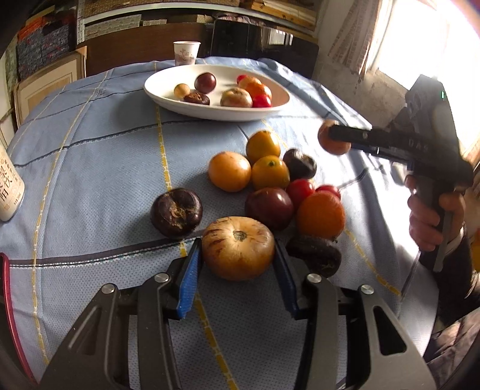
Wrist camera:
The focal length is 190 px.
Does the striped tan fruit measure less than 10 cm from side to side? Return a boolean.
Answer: True
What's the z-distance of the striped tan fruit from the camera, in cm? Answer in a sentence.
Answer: Relative to the camera, the striped tan fruit sits at a depth of 10.3 cm.
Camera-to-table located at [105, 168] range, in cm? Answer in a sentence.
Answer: Along the camera's viewing axis, the table is 16.2 cm out.
